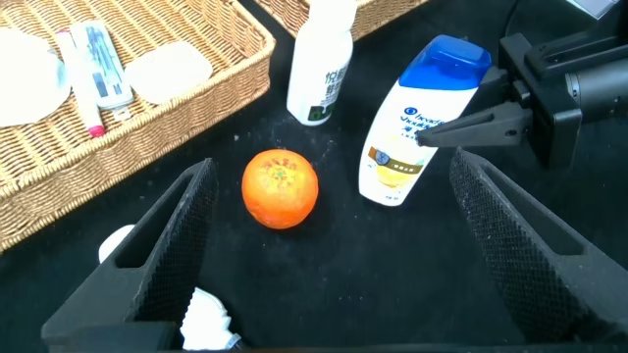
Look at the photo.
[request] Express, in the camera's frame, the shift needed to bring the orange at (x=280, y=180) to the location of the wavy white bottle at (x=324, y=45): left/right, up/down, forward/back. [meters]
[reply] Right: 0.039 meters / up: 0.127 meters / forward: 0.025 meters
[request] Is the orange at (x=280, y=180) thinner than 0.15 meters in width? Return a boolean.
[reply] True
